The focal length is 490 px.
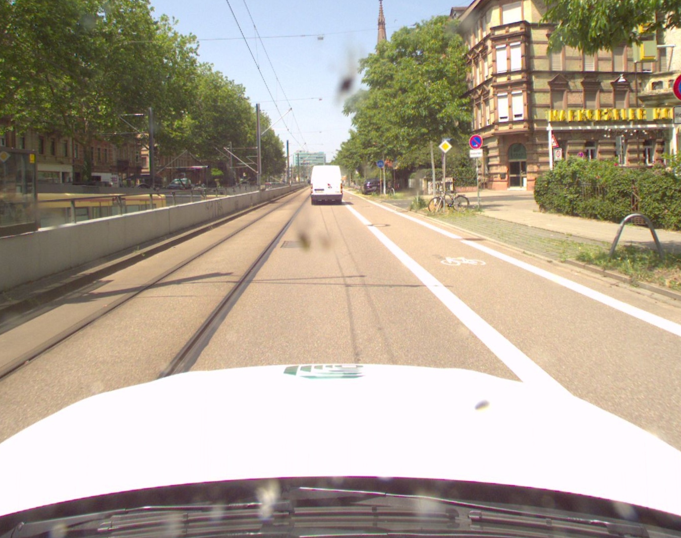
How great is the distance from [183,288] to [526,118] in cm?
3536

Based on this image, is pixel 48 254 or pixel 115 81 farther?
pixel 115 81

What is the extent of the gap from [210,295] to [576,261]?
20.0 ft

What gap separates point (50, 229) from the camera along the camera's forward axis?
7.64m

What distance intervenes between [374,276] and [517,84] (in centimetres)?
3373

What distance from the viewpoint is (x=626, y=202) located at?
1392 cm

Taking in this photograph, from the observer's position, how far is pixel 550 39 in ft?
20.2

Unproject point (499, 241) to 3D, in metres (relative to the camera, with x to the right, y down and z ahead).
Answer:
(3.75, -0.69, 11.92)

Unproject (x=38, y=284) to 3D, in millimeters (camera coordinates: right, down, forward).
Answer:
(-4300, 211, 6888)

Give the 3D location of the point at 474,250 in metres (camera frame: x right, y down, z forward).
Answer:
(2.86, -0.45, 10.83)

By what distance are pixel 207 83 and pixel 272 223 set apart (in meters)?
61.2

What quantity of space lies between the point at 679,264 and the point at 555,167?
1195cm

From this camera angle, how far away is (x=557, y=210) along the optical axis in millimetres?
18116

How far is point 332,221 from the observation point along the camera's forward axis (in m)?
18.7

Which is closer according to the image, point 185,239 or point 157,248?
point 157,248

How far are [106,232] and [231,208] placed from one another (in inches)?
522

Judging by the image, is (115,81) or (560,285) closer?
(560,285)

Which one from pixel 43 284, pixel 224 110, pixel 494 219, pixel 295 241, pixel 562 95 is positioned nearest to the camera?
pixel 43 284

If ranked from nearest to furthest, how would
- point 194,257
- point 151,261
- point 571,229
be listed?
point 151,261 < point 194,257 < point 571,229

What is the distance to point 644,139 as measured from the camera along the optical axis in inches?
1560

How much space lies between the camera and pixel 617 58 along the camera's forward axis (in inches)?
1502

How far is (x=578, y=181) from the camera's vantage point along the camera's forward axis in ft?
54.6

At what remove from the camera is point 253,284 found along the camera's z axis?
289 inches
